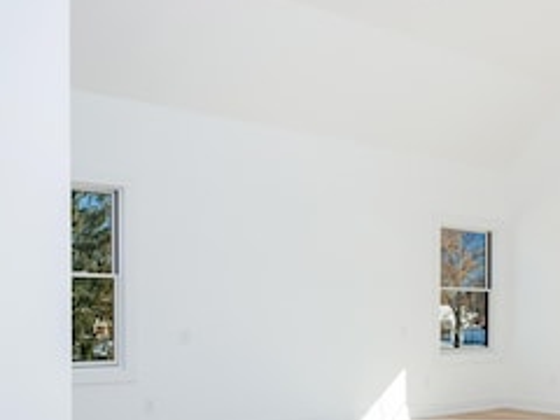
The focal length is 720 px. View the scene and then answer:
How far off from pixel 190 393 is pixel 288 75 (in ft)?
9.52

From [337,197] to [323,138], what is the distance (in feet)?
1.93

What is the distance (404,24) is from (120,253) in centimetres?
303

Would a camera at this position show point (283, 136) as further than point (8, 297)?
Yes

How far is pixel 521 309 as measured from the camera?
8317 mm

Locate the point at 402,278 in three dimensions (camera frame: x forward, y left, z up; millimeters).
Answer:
(7773, -1346, -755)

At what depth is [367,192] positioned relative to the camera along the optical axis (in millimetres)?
7696

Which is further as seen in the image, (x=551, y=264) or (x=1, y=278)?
(x=551, y=264)

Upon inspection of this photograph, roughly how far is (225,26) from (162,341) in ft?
8.57

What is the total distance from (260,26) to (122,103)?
1309 mm

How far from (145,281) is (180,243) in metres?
0.45

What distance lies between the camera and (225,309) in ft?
21.9

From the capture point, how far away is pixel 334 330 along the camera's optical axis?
726 centimetres

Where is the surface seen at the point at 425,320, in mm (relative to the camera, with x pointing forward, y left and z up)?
(7870, -1634, -1240)

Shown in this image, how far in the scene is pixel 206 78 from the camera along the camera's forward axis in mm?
6530

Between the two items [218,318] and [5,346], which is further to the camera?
[218,318]

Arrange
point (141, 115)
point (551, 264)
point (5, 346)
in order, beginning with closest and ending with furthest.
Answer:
point (5, 346) → point (141, 115) → point (551, 264)

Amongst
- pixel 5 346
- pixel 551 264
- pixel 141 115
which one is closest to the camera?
pixel 5 346

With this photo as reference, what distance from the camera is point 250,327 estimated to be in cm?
679

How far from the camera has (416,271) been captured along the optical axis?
25.9 feet

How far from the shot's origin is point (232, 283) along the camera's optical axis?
676 centimetres

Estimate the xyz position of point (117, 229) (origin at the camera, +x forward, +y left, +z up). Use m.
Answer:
(6.45, 1.29, -0.21)

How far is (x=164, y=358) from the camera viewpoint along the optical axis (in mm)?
6355
